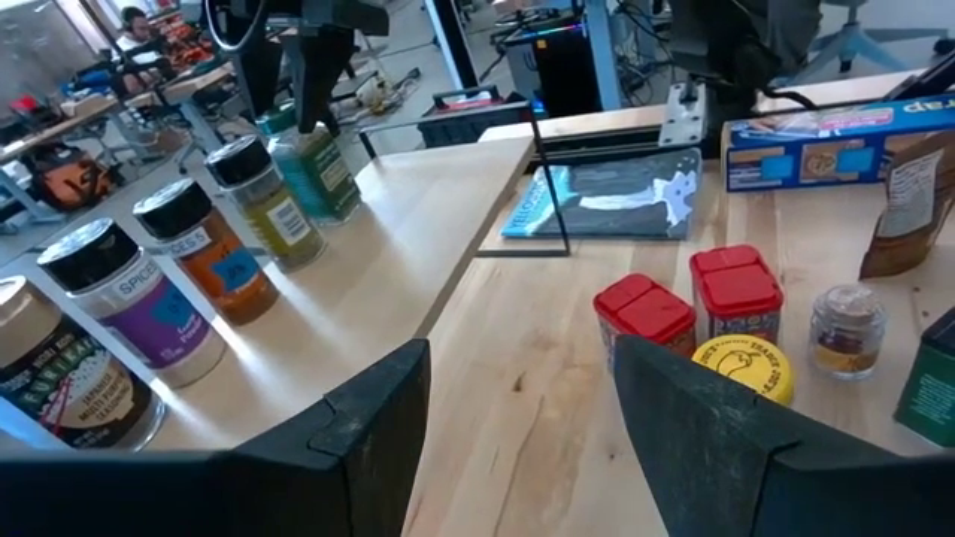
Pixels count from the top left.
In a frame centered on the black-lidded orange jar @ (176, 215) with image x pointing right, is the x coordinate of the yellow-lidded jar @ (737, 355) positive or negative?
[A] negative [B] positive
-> [B]
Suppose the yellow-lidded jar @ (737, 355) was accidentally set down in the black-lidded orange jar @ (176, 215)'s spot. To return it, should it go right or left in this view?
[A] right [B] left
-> [A]
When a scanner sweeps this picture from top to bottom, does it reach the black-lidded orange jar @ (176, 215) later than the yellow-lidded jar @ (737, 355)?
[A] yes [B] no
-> [B]
